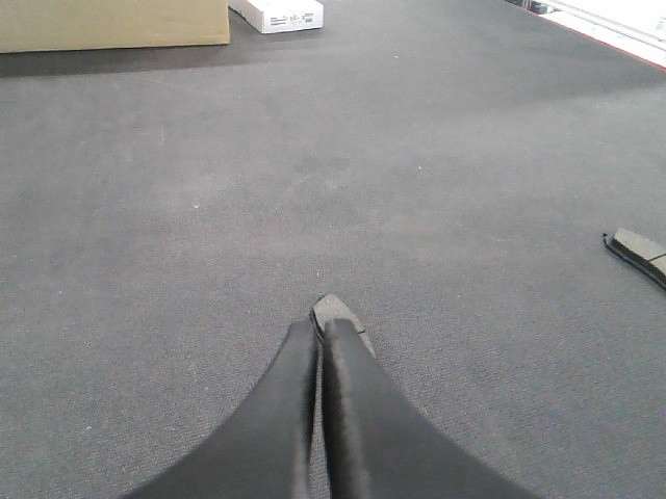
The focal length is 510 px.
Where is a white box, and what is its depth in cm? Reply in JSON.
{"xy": [272, 16], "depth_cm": 105.3}
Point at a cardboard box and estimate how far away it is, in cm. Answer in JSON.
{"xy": [33, 25], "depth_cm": 89.9}
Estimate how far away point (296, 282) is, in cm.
46.7
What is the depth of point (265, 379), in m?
0.087
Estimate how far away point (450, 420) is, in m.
0.360
